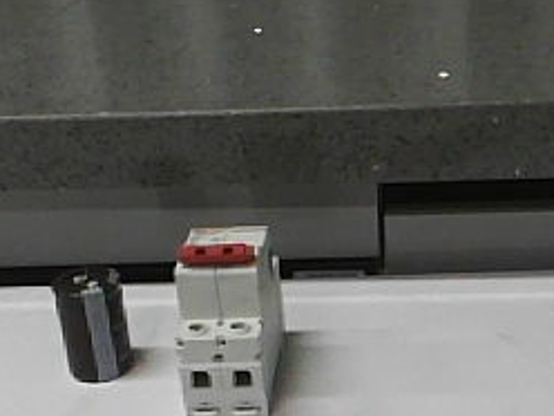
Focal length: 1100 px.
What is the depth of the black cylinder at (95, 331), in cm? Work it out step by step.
Actual size: about 5.2 cm
Endpoints: (83, 270), (105, 381)
Size in the image = sqrt((105 - 83)^2 + (381 - 270)^2) = 113 px
Depth = focal length * actual size / size in the image = 1100 * 5.2 / 113 = 50.6 cm
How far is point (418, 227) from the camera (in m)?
0.575
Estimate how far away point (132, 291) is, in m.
0.586
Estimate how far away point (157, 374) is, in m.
0.510
